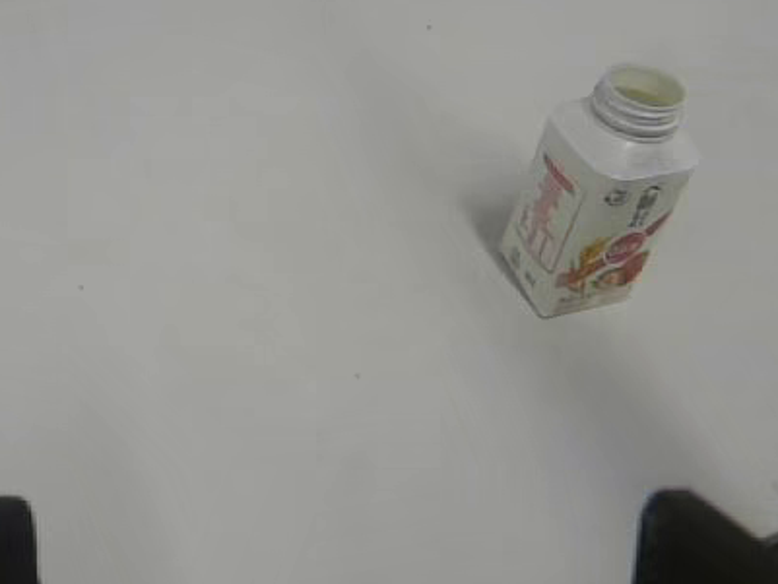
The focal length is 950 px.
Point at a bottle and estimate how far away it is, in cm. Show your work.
Location: (615, 160)
Edges: (535, 310), (659, 70)
Apparent span = √((659 - 535)² + (310 - 70)²) = 270 px
Real span ≈ 12.4 cm
Distance = focal length · real span / apparent span = 950 · 12.4 / 270 = 43.6 cm
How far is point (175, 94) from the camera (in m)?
0.563
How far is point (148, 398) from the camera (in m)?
0.417
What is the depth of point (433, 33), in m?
0.636
